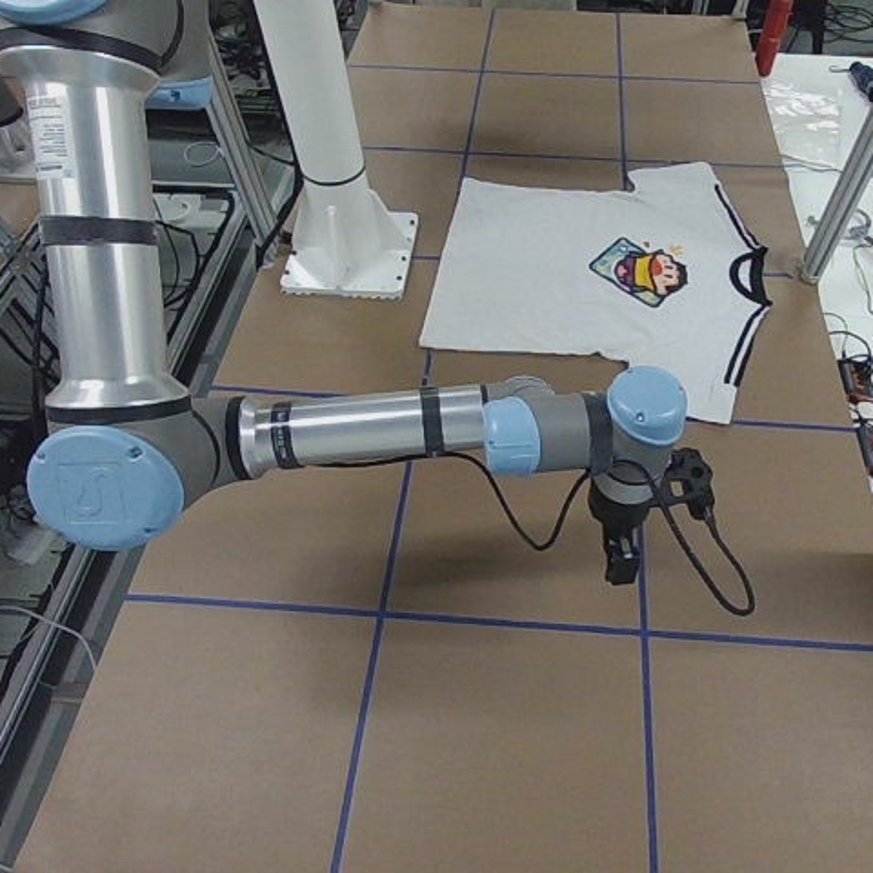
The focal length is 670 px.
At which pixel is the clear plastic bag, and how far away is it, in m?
(813, 124), 1.971 m
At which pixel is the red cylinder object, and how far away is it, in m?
(773, 30), 2.020 m
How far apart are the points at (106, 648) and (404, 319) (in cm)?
77.4
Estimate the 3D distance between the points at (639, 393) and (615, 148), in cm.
130.7
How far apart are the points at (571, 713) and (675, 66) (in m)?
1.832
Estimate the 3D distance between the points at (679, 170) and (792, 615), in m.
1.131
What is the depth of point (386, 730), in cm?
93.1
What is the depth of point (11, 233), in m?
1.548
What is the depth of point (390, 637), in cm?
100.4
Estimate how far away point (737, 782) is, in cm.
89.4
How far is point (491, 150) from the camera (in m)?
1.728
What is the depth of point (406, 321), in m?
1.382
